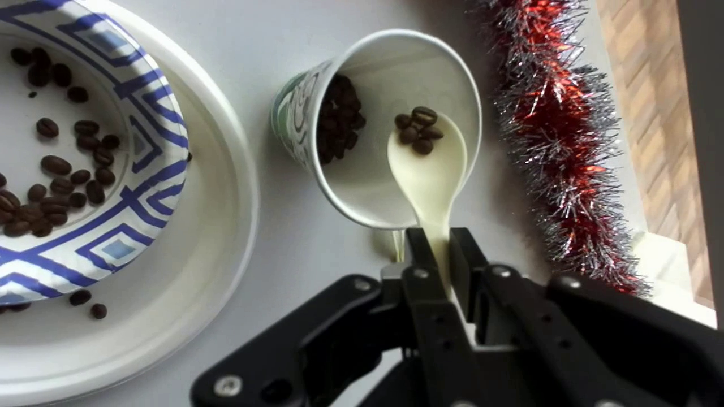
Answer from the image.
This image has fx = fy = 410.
- How far into the scene is the blue-patterned paper bowl located at (115, 249), counting from the camera?
- 0.221 m
- Compute the depth of the spot at pixel (467, 382) in camera coordinates.
- 0.075 m
- Measure the straight-line distance from the cup located at (302, 113) to the pale cream spoon located at (427, 183).
- 0.064 m
- Depth to the cup located at (302, 113), please.
- 0.185 m
